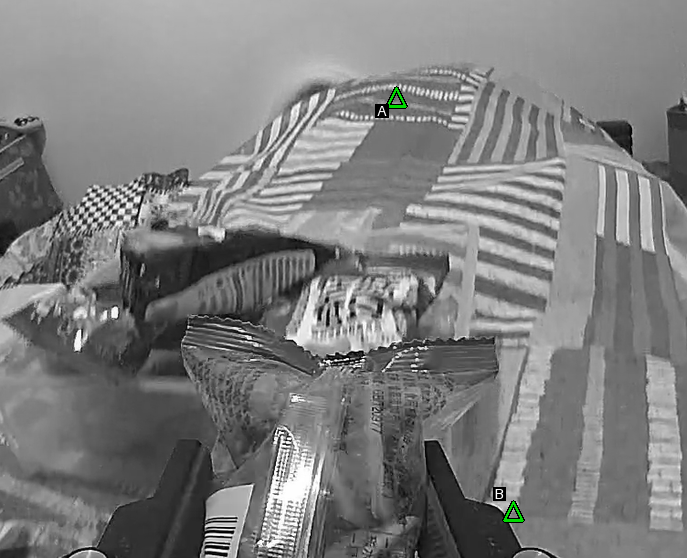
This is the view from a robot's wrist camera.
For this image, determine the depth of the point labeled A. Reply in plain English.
Roughly 710 mm from the viewpoint.
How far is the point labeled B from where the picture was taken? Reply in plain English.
Around 209 mm.
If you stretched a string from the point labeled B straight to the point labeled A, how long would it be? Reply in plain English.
I'd say 600 mm.
